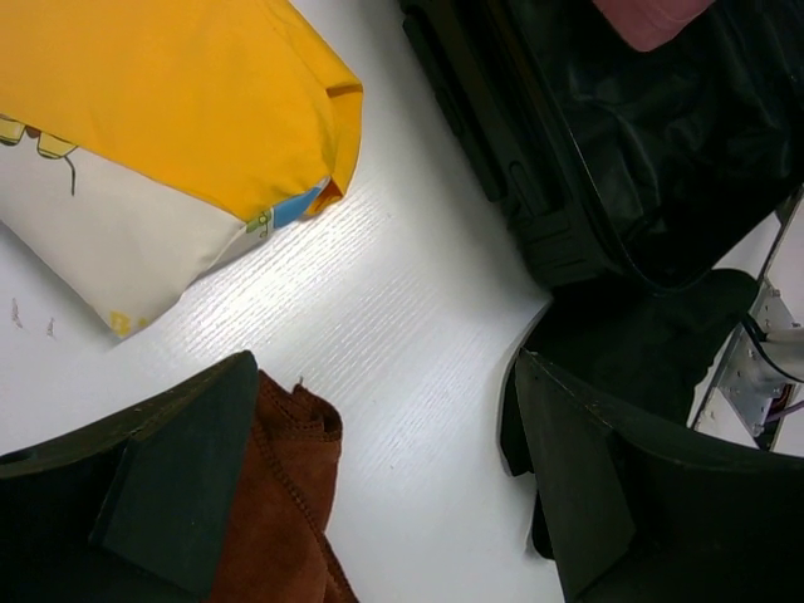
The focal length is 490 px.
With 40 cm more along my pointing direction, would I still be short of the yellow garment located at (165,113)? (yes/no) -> No
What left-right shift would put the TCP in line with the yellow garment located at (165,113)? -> Something like 4.7 in to the left.
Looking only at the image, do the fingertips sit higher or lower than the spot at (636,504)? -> The fingertips are higher in the image.
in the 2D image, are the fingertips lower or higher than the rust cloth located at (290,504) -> The fingertips are higher in the 2D image.
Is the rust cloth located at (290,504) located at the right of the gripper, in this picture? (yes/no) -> No
